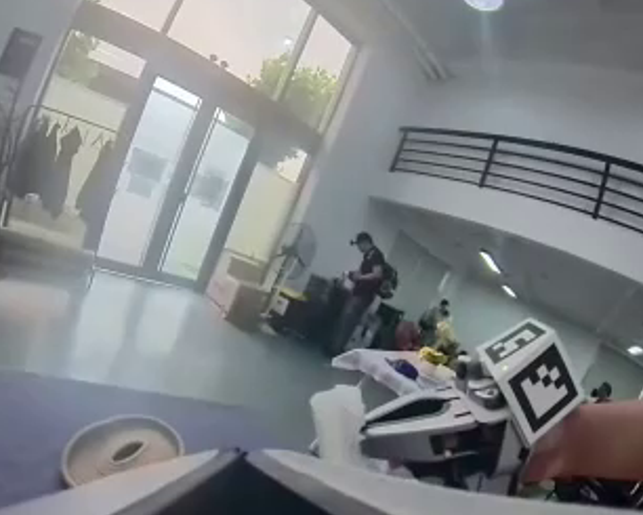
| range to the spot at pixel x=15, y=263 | 2.24m |
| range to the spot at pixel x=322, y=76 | 4.52m |
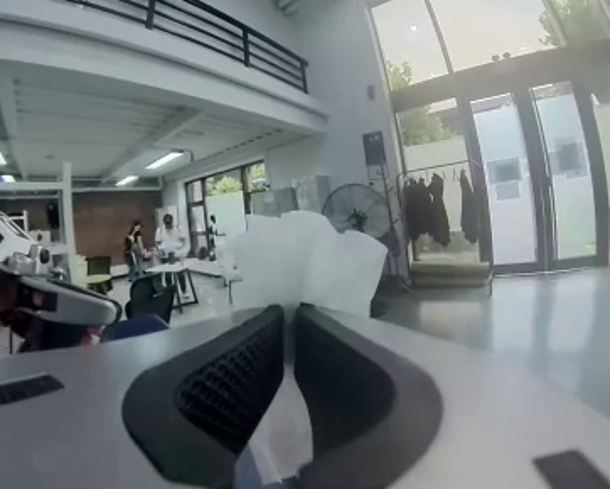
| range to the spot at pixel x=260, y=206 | 4.18m |
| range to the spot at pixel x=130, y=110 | 2.32m |
